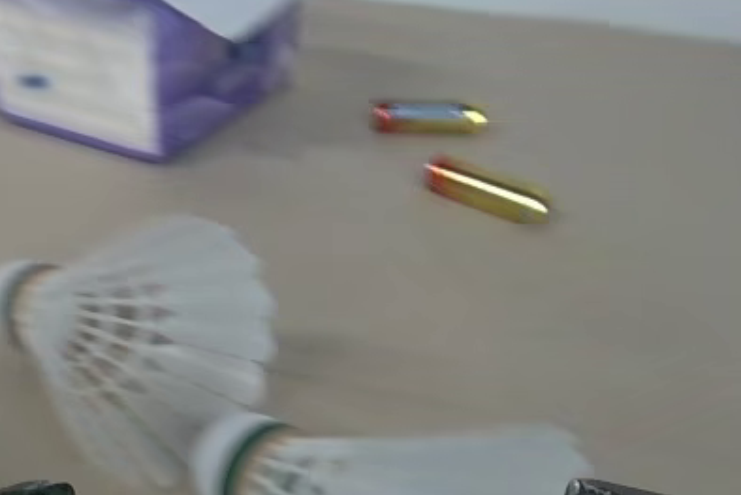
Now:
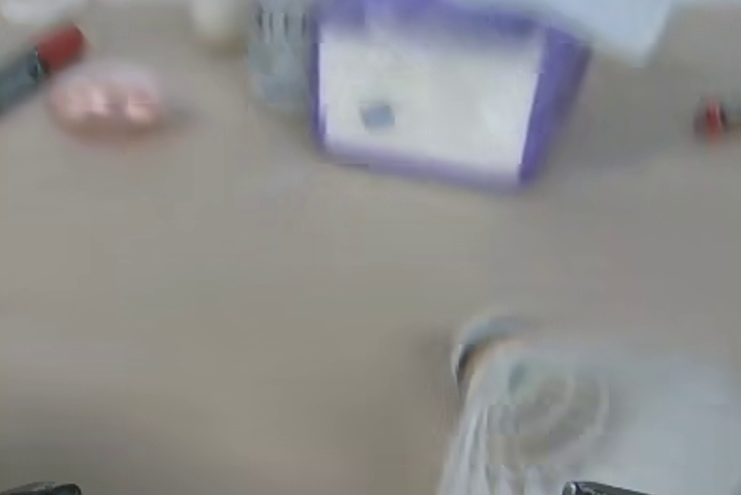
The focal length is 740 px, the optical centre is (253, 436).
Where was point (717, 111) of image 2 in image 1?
[376, 107]
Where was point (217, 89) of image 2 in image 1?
out of view
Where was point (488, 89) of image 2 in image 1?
[119, 60]
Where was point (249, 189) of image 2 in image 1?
out of view
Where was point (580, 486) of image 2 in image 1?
on the gripper
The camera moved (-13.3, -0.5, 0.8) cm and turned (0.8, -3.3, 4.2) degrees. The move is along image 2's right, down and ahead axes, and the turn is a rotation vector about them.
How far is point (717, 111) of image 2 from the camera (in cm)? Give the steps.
In image 1: (376, 107)
Lens distortion: small
With the camera's turn undone = (376, 107) rotated by (-0.8, 3.3, -4.2) degrees = (395, 106)
Shift in x = 395 - 717 = -322 px
Pixels from centre = 395 - 253 = 142 px
Depth = (focal length * move right - pixels from centre * move ahead) / shift = (740 * (-13.3) - 142 * 0.8) / (-322) = (-9842 - 113.6) / (-322) = -9955.6 / (-322) = 30.9 cm
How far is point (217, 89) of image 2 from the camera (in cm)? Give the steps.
In image 1: out of view, so can't triangulate
Estimated depth ≈ 35.6 cm
